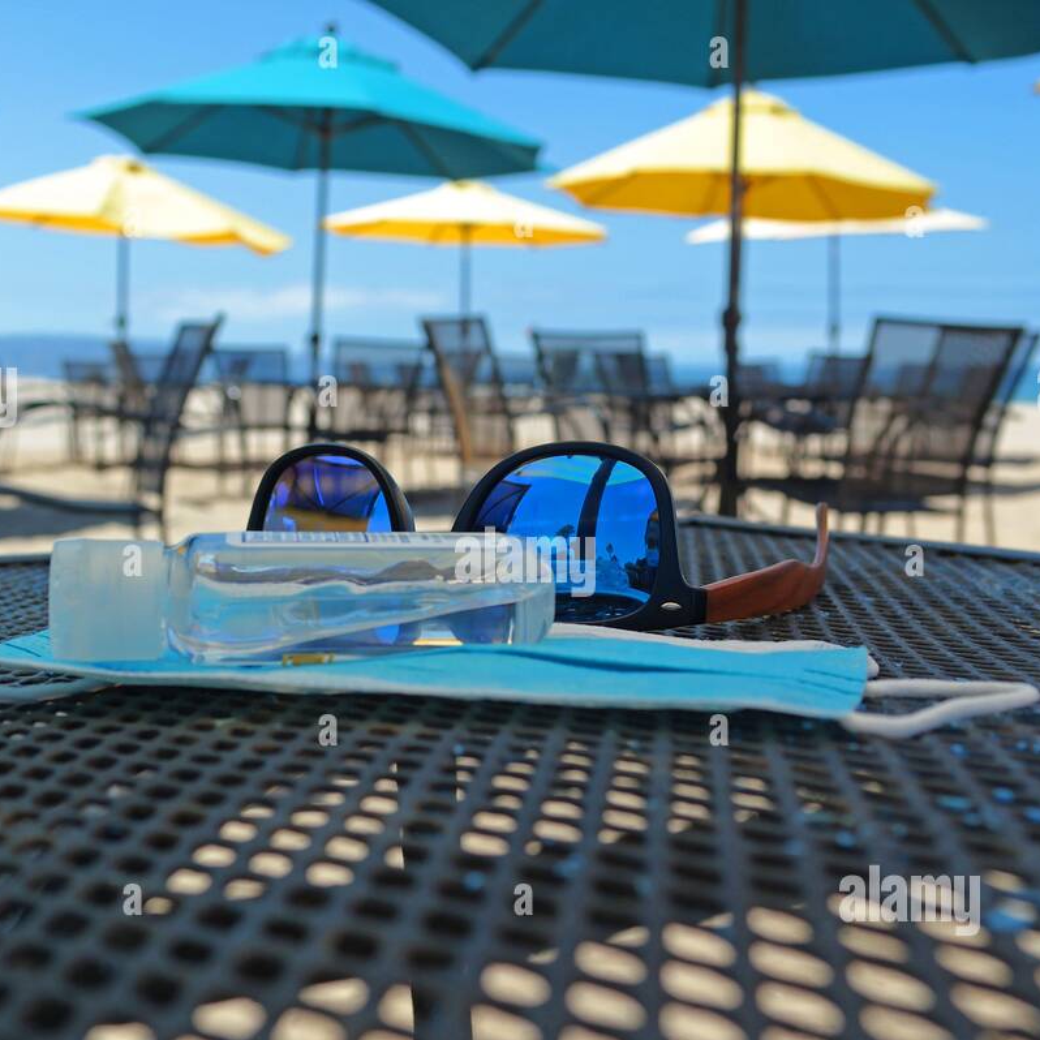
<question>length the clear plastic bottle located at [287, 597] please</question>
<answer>9.8 centimeters</answer>
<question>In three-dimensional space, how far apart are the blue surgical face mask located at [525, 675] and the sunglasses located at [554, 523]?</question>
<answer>6.9 centimeters</answer>
